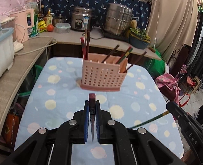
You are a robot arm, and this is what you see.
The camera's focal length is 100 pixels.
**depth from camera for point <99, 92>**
Approximately 17.2 in.

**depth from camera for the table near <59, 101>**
Approximately 14.1 in.

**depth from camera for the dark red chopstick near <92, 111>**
Approximately 4.5 in.

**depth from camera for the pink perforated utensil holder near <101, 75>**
Approximately 15.2 in.

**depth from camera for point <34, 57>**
Approximately 16.2 in.

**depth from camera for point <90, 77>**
Approximately 15.5 in.

